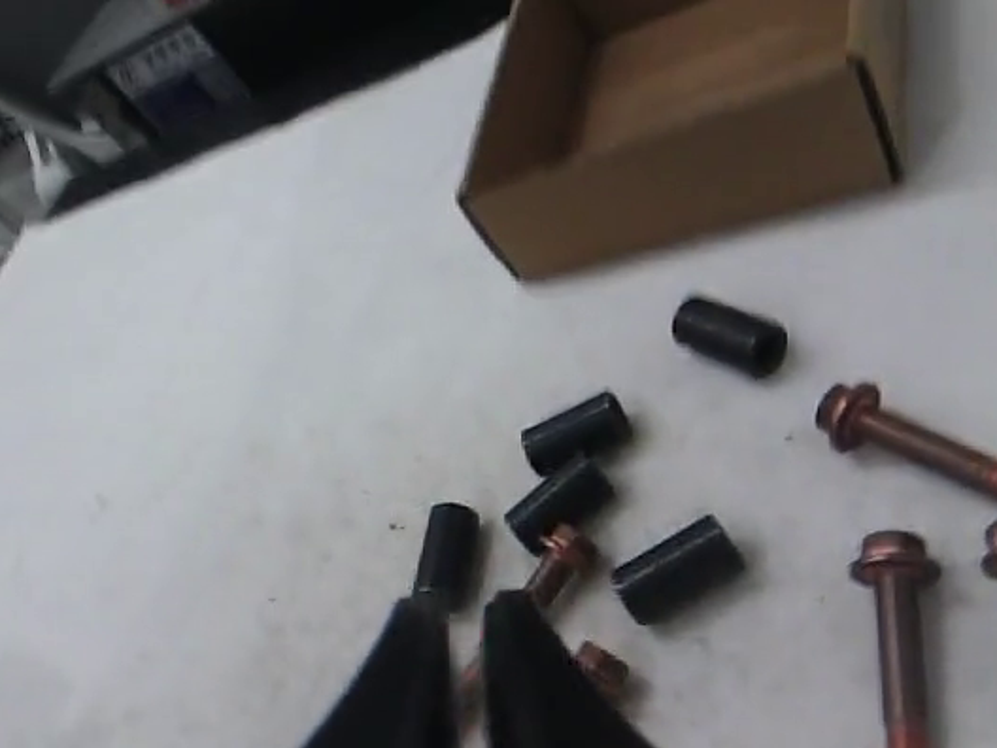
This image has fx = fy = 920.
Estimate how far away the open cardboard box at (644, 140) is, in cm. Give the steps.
Real size ≈ 15.0 cm
Edges: (474, 140), (894, 140)
Size in pixels = 894 - 474 = 420 px
Depth = focal length * real size / size in pixels = 920 * 15.0 / 420 = 32.9 cm
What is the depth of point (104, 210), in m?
0.69
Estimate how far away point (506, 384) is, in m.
0.35
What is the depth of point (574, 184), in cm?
32.7
